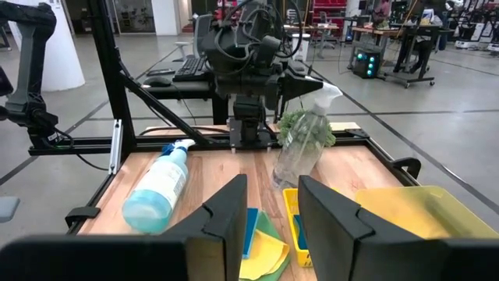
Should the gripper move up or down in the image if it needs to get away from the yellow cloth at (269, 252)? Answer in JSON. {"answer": "up"}
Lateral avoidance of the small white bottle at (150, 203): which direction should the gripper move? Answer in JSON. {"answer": "right"}
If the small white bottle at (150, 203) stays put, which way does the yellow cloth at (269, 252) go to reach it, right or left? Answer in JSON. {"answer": "left"}
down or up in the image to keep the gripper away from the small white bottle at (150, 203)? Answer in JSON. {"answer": "up"}
